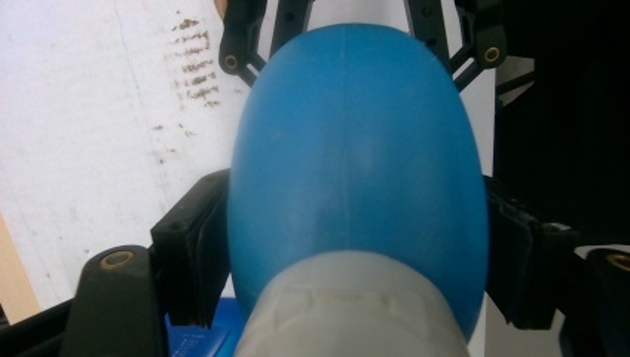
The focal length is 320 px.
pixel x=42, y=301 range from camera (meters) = 0.383
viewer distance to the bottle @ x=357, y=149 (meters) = 0.066
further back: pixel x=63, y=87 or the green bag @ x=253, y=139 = can't see any green bag
